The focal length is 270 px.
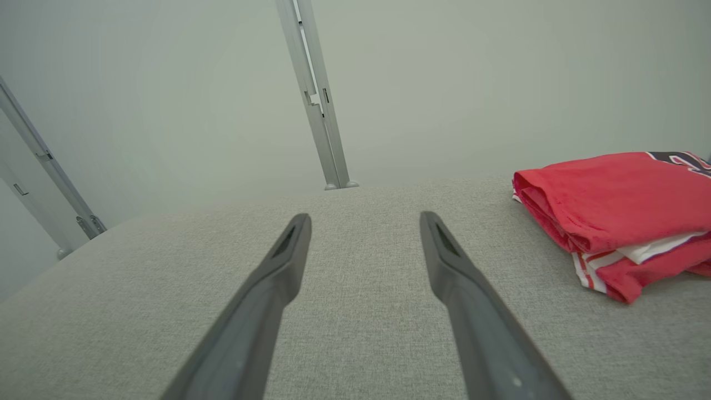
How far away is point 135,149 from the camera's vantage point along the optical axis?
86.5 centimetres

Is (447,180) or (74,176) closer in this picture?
(447,180)

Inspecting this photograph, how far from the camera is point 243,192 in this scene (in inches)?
34.76

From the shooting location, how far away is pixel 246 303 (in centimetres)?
7.0

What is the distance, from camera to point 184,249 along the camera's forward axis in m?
0.386

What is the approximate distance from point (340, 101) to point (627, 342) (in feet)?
2.174

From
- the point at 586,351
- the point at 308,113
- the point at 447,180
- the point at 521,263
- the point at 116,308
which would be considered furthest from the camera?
the point at 308,113

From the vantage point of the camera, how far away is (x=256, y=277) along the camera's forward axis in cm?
7.9

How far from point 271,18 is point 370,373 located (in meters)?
0.723

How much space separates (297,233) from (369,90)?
63.9 centimetres

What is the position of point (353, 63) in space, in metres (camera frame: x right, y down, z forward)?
(-0.003, -0.320, 0.646)

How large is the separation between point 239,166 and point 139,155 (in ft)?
1.172

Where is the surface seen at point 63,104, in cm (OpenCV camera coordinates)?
(-92.2, -29.7, 81.6)

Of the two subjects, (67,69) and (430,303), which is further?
(67,69)

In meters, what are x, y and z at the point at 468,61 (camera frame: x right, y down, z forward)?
(0.254, -0.306, 0.607)

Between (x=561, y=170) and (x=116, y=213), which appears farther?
(x=116, y=213)

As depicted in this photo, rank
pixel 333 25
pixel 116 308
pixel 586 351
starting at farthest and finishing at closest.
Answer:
pixel 333 25 > pixel 116 308 > pixel 586 351

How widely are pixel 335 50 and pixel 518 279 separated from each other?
2.001 ft

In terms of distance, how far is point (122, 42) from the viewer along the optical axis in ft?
2.281

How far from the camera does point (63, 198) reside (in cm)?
98.5

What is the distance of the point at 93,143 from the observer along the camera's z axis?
876 millimetres

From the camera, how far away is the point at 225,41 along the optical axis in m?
0.664

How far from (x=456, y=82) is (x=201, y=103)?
26.62 inches
